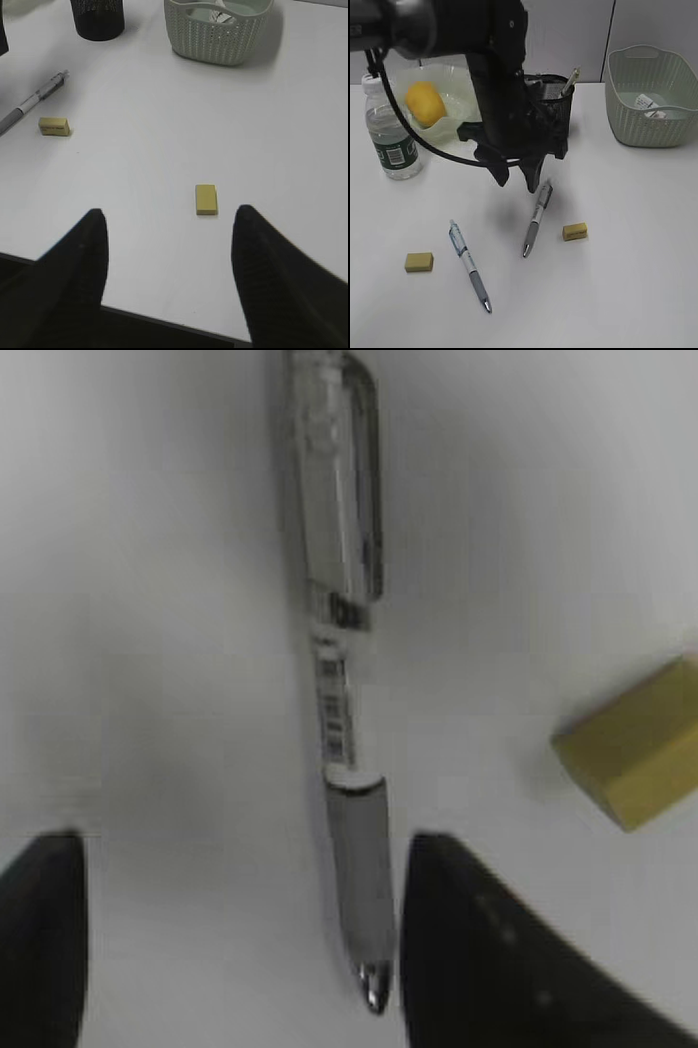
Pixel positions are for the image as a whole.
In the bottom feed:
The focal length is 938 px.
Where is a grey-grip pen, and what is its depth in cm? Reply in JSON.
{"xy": [343, 635], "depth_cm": 17.6}
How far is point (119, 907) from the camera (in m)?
0.194
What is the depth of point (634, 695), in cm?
19.1
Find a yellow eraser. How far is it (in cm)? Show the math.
Location: (662, 739)
Edges: (627, 686), (695, 788)
Span in the image = √((695 - 627)² + (788 - 686)²) = 123 px
True span ≈ 2.4 cm
Distance from the camera = focal length × true span / span in the image = 938 × 2.4 / 123 = 18.3 cm
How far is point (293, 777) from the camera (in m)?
0.191
